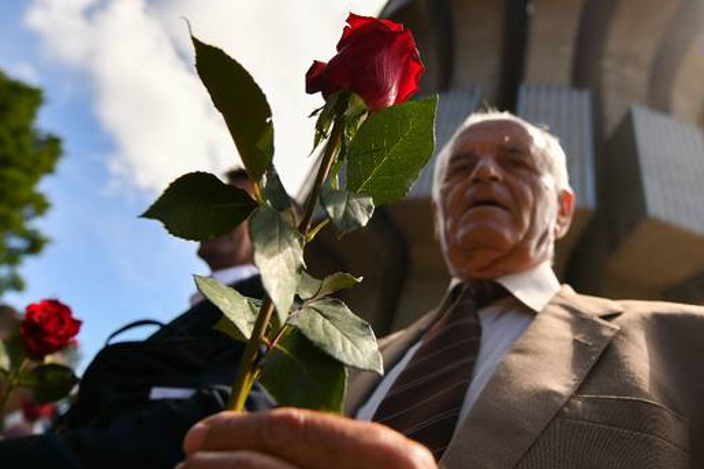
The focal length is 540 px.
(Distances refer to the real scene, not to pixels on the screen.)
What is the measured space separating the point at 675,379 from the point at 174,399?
1262 mm

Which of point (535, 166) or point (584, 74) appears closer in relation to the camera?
point (535, 166)

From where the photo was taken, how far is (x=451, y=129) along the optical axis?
8546mm

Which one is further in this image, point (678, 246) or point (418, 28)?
point (418, 28)

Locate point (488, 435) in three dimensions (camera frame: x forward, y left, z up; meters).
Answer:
(1.16, -0.29, -0.42)

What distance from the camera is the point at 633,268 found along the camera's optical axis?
844cm

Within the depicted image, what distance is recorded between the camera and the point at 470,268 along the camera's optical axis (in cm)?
201

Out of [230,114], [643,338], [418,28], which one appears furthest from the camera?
[418,28]

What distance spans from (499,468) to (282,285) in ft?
2.71

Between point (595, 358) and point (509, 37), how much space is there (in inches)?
470

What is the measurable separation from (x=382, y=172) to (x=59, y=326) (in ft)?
4.60

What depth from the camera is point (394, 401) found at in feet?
4.87

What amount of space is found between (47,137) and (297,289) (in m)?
21.5

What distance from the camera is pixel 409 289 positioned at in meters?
9.48

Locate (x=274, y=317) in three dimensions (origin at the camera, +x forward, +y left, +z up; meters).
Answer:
(0.61, 0.08, -0.09)

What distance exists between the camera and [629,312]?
5.04 ft

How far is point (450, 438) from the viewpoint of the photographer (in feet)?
4.17

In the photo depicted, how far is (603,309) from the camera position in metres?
1.59

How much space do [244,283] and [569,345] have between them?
45.1 inches

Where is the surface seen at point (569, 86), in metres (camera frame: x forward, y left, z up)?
(10.13, -4.18, 2.84)

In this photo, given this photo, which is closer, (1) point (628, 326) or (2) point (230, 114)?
(2) point (230, 114)

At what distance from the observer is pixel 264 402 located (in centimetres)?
164

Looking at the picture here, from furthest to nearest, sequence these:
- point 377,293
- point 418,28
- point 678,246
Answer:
point 418,28 → point 377,293 → point 678,246
